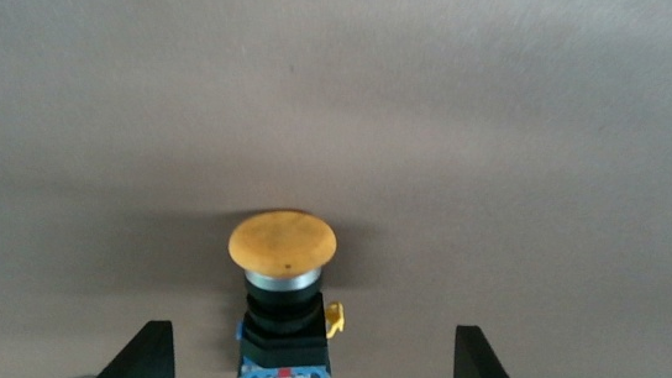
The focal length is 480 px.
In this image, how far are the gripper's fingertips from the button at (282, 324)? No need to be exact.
2 centimetres.

